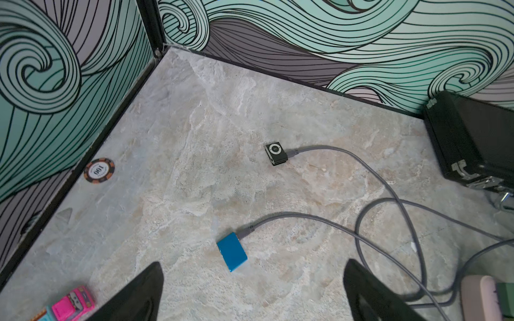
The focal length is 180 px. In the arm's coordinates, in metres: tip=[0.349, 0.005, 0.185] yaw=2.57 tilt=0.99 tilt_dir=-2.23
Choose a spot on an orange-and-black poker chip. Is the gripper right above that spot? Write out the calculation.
Orange-and-black poker chip: at (99, 170)
Where the gripper would land: (236, 269)
Error right in the picture ≈ -0.226 m
Error up in the picture ≈ 0.131 m
Picture right, in the arm's axes = (cos(yaw), sin(yaw)) = (cos(2.57), sin(2.57)) = (-0.841, 0.541)
Picture up, in the arm's axes = (-sin(yaw), cos(yaw)) = (-0.541, -0.841)
Move = error right × picture right + error up × picture up = -0.226 × (-0.841, 0.541) + 0.131 × (-0.541, -0.841) = (0.119, -0.232) m
Target = tip + move = (0.349, 0.005) + (0.119, -0.232) = (0.468, -0.227) m
Length of the move = √(0.119² + (-0.232)²) = 0.261 m
Lined up (within 0.02 m)? 0.261 ≥ 0.02, so no
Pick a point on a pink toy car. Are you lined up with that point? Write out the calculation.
Pink toy car: at (73, 302)
Where the gripper would land: (236, 269)
Error right in the picture ≈ -0.182 m
Error up in the picture ≈ -0.031 m
Picture right, in the arm's axes = (cos(yaw), sin(yaw)) = (cos(2.57), sin(2.57)) = (-0.841, 0.541)
Picture up, in the arm's axes = (-sin(yaw), cos(yaw)) = (-0.541, -0.841)
Move = error right × picture right + error up × picture up = -0.182 × (-0.841, 0.541) + (-0.031) × (-0.541, -0.841) = (0.170, -0.072) m
Target = tip + move = (0.349, 0.005) + (0.170, -0.072) = (0.519, -0.067) m
Length of the move = √(0.170² + (-0.072)²) = 0.185 m
Lined up (within 0.02 m)? 0.185 ≥ 0.02, so no
